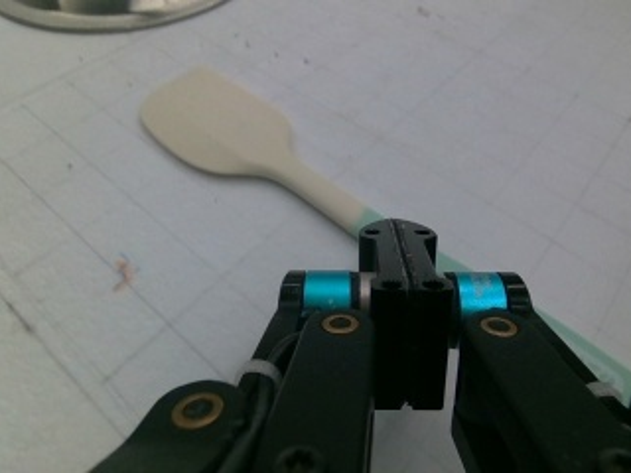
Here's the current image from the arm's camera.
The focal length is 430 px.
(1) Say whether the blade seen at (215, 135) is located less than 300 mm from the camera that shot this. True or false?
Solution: true
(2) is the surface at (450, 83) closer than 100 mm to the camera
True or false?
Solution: false
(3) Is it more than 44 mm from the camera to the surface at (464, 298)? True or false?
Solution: true
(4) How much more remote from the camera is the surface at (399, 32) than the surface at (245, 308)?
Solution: approximately 81 mm
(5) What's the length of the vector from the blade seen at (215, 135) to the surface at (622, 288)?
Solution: approximately 150 mm
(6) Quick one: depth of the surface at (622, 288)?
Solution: approximately 125 mm
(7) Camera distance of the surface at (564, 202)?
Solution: approximately 144 mm
